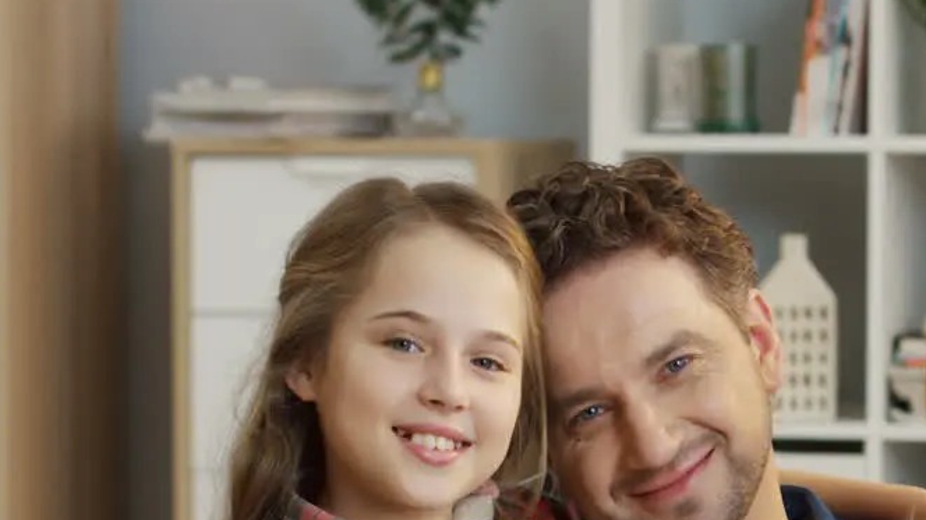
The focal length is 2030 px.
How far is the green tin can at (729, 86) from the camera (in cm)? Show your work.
Opposite edges: (729, 41), (729, 132)
Real size ≈ 15.1 cm
Size in pixels = 132 − 41 = 91 px
Distance from the camera = focal length × real size ÷ size in pixels = 2030 × 15.1 ÷ 91 = 336.8 cm
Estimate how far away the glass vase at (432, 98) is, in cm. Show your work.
Opposite edges: (431, 58), (431, 137)
Real size ≈ 13.6 cm
Size in pixels = 137 − 58 = 79 px
Distance from the camera = focal length × real size ÷ size in pixels = 2030 × 13.6 ÷ 79 = 349.5 cm
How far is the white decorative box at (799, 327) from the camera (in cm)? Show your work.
Opposite edges: (791, 232), (815, 423)
Real size ≈ 31.4 cm
Size in pixels = √((815 − 791)² + (423 − 232)²) = 193 px
Distance from the camera = focal length × real size ÷ size in pixels = 2030 × 31.4 ÷ 193 = 330.3 cm
